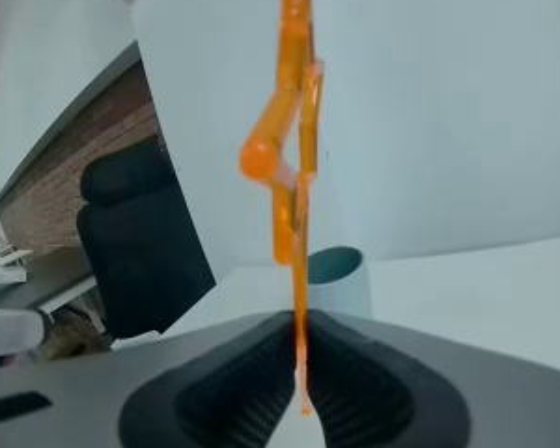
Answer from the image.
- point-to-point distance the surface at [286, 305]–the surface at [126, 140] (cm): 96.6
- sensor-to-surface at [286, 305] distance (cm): 46.8
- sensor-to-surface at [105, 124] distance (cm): 106.4
